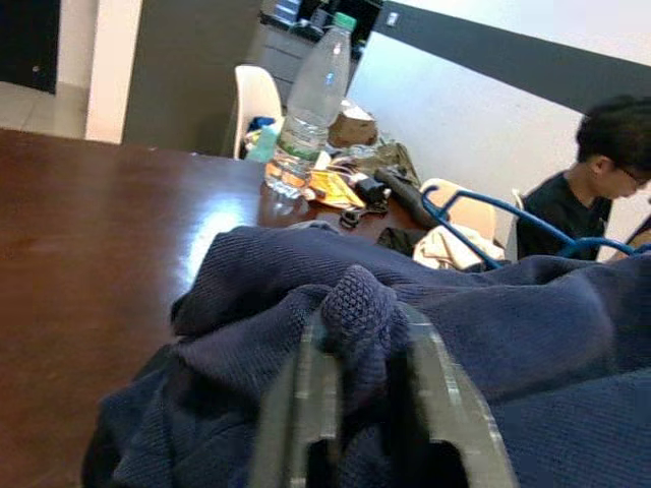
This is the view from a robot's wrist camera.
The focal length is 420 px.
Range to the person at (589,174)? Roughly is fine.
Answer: ~101 centimetres
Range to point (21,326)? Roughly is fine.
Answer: ~32 centimetres
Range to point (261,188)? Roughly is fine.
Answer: ~71 centimetres
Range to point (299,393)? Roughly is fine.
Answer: ~7 centimetres
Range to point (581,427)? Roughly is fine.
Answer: ~9 centimetres
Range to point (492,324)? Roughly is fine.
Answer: ~11 centimetres
